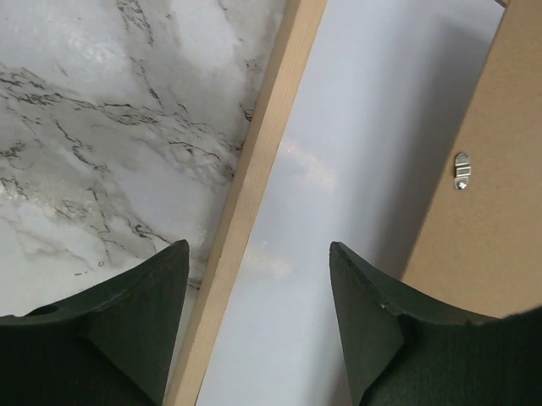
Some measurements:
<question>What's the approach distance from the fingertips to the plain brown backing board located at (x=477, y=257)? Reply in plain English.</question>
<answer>0.012 m more.</answer>
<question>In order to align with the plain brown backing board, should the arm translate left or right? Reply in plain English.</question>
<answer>For the plain brown backing board, it's right.</answer>
